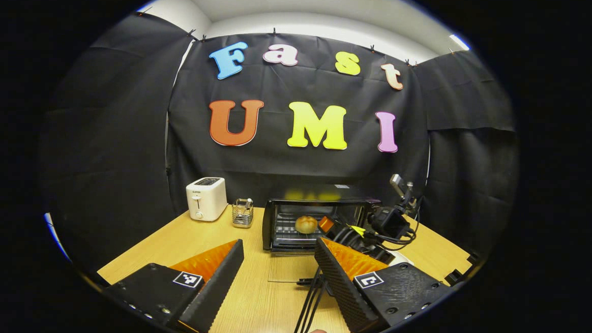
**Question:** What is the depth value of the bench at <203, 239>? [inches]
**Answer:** About 15.8 inches.

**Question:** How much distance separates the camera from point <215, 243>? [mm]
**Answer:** About 393 millimetres.

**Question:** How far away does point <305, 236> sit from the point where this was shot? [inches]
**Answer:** About 17.3 inches.

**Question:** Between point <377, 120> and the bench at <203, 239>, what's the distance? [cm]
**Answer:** About 111.5 centimetres.

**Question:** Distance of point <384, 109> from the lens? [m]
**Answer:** About 0.904 metres.

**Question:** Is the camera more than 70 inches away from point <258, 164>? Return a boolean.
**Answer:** False

